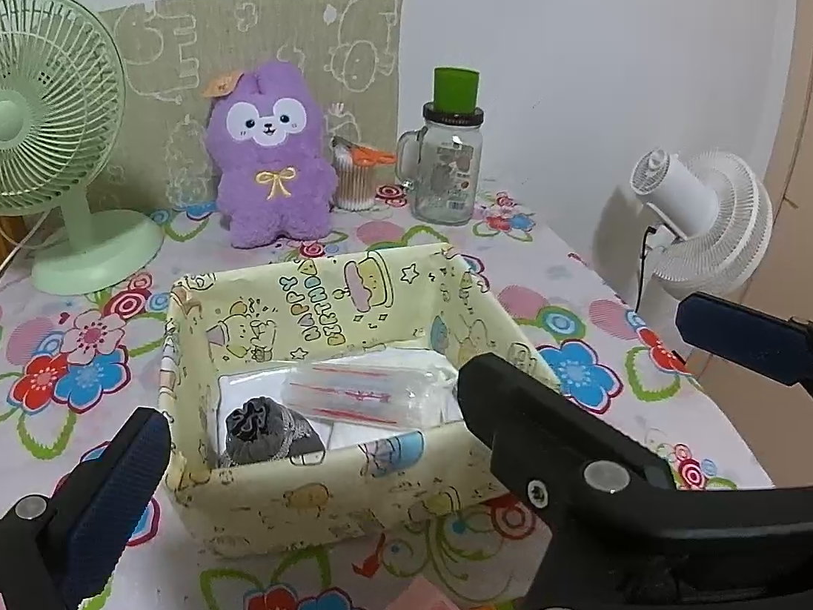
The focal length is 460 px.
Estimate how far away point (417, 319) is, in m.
0.34
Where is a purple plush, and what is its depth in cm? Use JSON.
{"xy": [267, 127], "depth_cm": 48.5}
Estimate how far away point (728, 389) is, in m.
0.98
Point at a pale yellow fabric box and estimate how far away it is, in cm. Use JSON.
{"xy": [234, 322], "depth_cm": 30.9}
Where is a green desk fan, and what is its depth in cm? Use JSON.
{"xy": [20, 87], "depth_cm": 27.6}
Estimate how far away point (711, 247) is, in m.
0.58
